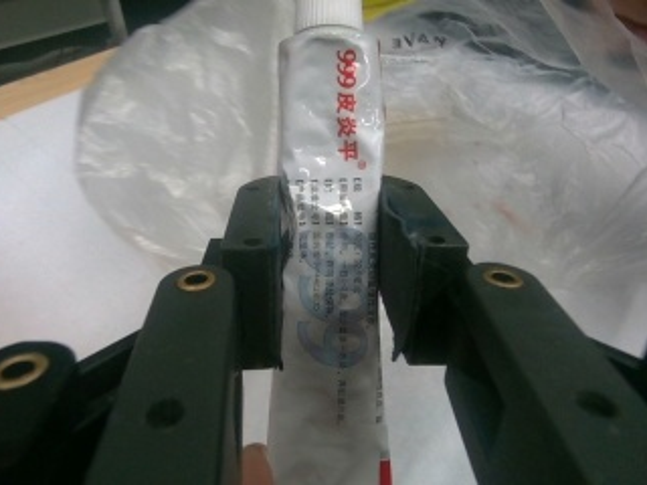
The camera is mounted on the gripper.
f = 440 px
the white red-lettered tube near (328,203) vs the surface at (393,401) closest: the white red-lettered tube near (328,203)
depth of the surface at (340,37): 8.2 cm
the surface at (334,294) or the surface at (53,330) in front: the surface at (334,294)
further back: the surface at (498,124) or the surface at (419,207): the surface at (498,124)
